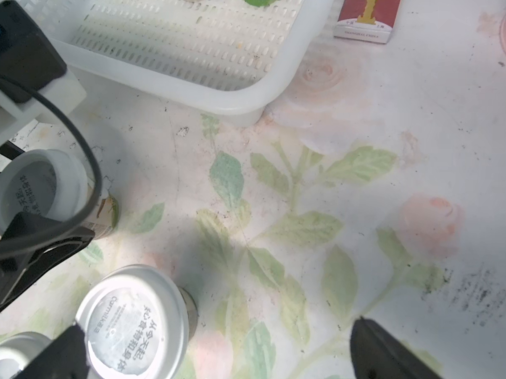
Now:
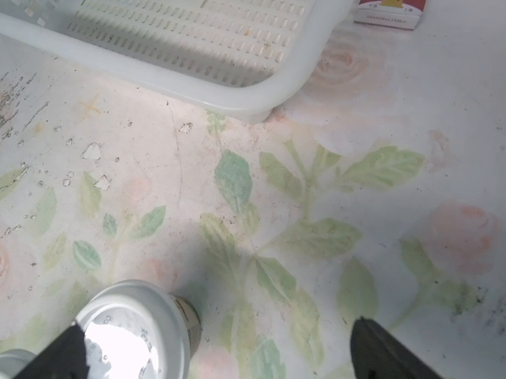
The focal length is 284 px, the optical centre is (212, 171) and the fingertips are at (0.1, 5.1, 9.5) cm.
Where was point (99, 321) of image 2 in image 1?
[105, 302]
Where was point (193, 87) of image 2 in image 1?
[189, 92]
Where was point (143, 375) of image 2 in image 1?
[147, 347]
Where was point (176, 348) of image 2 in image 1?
[177, 324]
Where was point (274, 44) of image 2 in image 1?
[263, 56]
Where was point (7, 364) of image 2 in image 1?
[22, 344]
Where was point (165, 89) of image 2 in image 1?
[163, 95]
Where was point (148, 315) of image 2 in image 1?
[152, 292]
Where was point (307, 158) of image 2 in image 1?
[293, 158]
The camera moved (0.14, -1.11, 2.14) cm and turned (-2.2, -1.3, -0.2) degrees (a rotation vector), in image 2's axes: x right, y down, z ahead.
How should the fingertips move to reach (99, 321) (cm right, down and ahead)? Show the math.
Match in image 1: (105, 302)
Lens distortion: small
With the camera's turn undone = (105, 302) rotated by (2.2, 1.3, 0.2) degrees = (114, 288)
Disparity in y = 288 - 321 = -33 px
Pixels from centre = 288 - 171 = 117 px
Depth = (focal length * move down - pixels from centre * move ahead) / disparity = (284 * (-1.11) - 117 * 2.14) / (-33) = (-315.24 - 250.38) / (-33) = -565.62 / (-33) = 17.1 cm
Right of the camera ≈ -6.8 cm
Down from the camera ≈ 8.5 cm
Offset = (right, down, depth) - fingertips = (-6.8, 8.5, 17.1) - (0.1, 5.1, 9.5) = (-6.9, 3.4, 7.6) cm
Is that point where the fingertips would close? no
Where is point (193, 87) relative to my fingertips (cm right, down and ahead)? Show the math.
Match in image 1: (189, 92)
Lens distortion: small
With the camera's turn undone = (189, 92) rotated by (2.2, 1.3, 0.2) degrees = (196, 80)
Disparity in y = 80 - 87 = -7 px, too small to triangulate
Estimated depth ≈ 14.9 cm
Right of the camera ≈ -1.0 cm
Down from the camera ≈ -4.1 cm
Offset = (right, down, depth) - fingertips = (-1.0, -4.1, 14.9) - (0.1, 5.1, 9.5) = (-1.1, -9.2, 5.4) cm
Is that point where the fingertips would close? no
